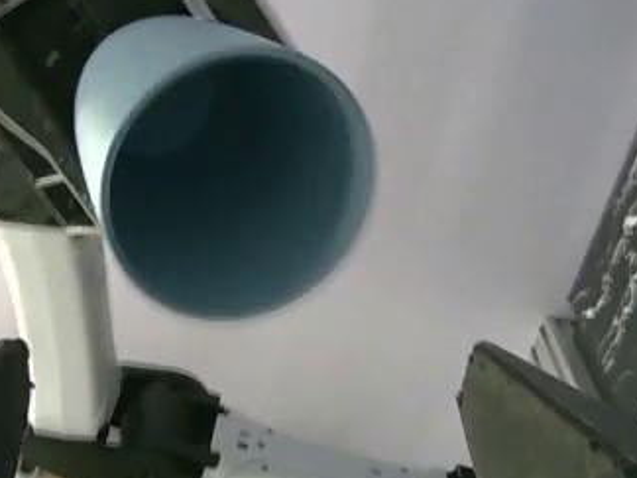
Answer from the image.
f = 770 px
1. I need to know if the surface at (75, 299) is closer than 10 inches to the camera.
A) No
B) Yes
A
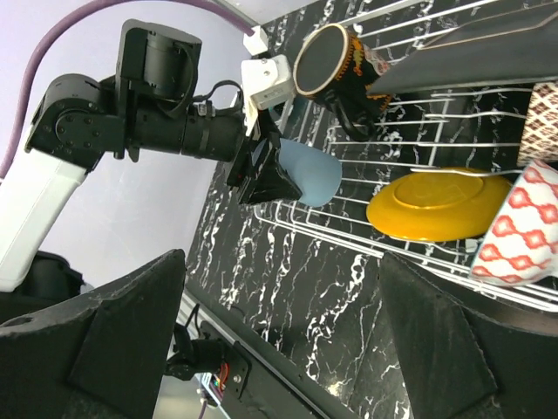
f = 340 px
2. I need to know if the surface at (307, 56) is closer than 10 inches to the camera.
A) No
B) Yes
A
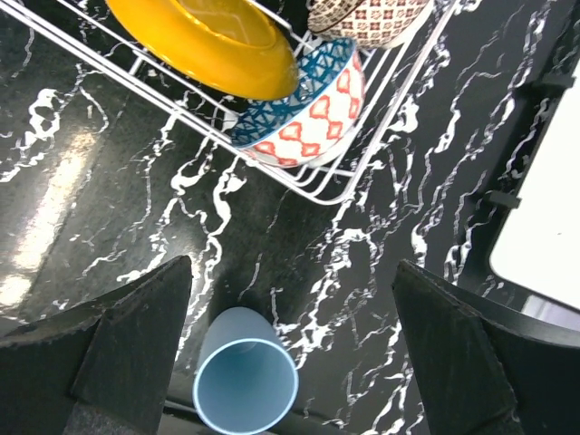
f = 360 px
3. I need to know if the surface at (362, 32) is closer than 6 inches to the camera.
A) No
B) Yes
A
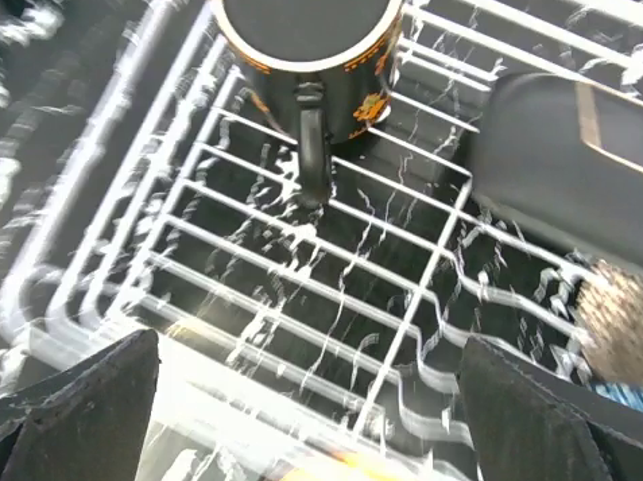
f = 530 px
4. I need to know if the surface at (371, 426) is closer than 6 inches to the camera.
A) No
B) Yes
A
